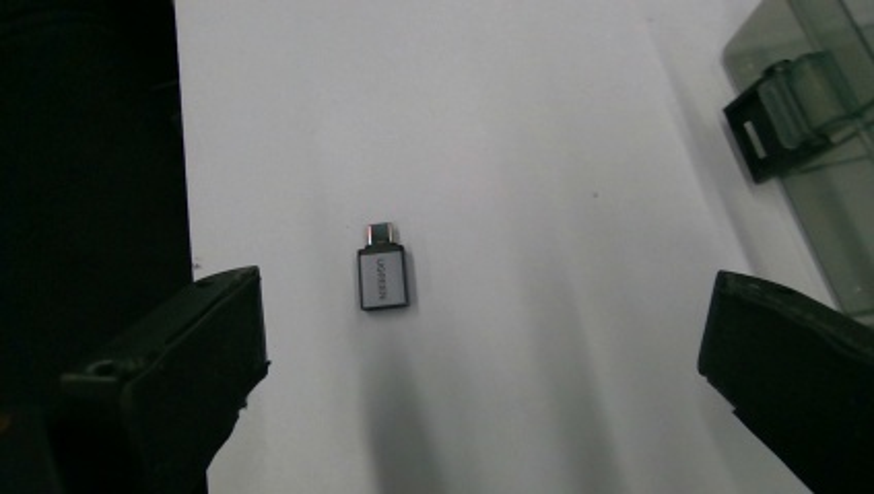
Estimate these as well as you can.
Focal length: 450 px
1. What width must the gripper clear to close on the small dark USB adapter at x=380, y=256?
0.5 in
